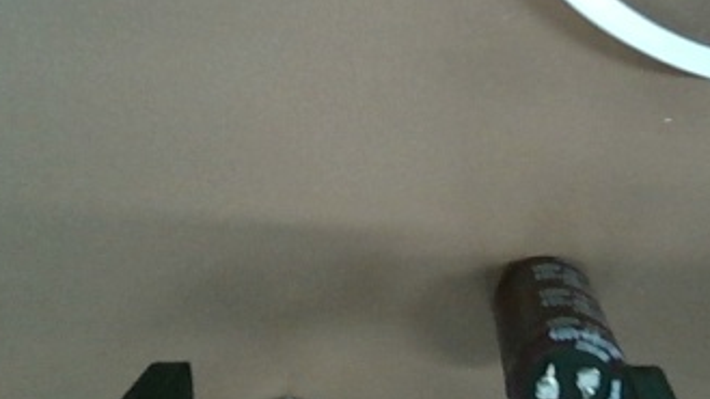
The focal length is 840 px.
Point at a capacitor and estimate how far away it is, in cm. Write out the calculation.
Position in the image: (557, 344)
Edges: (502, 354), (613, 337)
Apparent size = sqrt((613 - 502)^2 + (354 - 337)^2) = 112 px
True size ≈ 2.7 cm
Depth = focal length * true size / apparent size = 840 * 2.7 / 112 = 20.2 cm
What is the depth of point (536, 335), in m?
0.201
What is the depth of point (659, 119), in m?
0.235
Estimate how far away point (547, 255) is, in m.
0.242
